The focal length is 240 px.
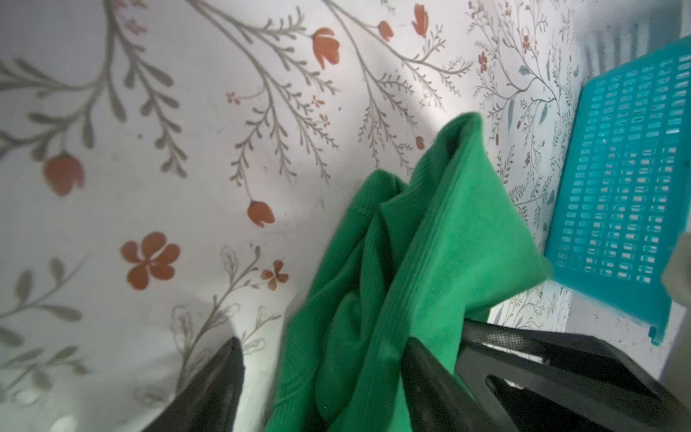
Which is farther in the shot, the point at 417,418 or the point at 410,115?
the point at 410,115

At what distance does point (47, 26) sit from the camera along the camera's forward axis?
0.060 meters

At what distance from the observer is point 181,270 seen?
0.082m

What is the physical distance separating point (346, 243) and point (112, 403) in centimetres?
9.7

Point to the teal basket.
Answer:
[616,168]

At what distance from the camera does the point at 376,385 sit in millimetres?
82

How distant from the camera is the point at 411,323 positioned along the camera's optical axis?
0.271 feet

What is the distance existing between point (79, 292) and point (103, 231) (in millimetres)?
17

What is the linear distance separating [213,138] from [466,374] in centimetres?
16.3

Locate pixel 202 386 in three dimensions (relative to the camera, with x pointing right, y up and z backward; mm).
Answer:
(-35, -46, -69)

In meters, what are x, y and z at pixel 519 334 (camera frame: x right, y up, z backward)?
(0.102, -0.059, -0.127)

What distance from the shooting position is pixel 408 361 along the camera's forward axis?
84 mm

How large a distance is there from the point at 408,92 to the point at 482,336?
0.133 m

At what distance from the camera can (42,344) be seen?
6.5 cm

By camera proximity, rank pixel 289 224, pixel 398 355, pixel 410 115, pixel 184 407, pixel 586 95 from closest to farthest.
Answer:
pixel 184 407 → pixel 398 355 → pixel 289 224 → pixel 410 115 → pixel 586 95

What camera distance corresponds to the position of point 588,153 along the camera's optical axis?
0.312 m

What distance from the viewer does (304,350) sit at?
10.7cm

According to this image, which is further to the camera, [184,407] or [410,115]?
[410,115]
